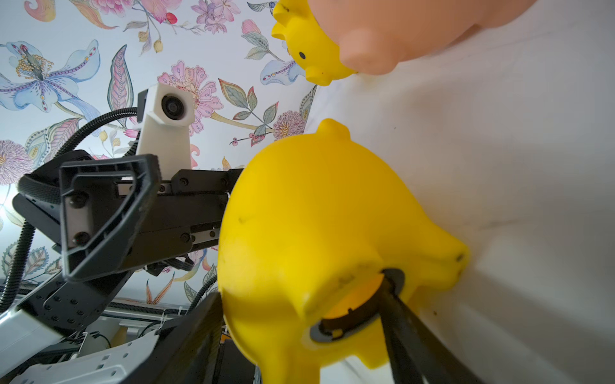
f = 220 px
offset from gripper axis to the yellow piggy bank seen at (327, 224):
0.3 in right, 1.8 in up.
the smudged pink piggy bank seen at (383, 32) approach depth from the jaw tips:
2.0 in.
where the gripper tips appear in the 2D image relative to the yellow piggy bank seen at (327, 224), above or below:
Below.
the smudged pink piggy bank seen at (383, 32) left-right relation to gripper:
Right.
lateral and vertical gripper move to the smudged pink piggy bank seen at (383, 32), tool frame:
1.4 in right, 4.0 in up.
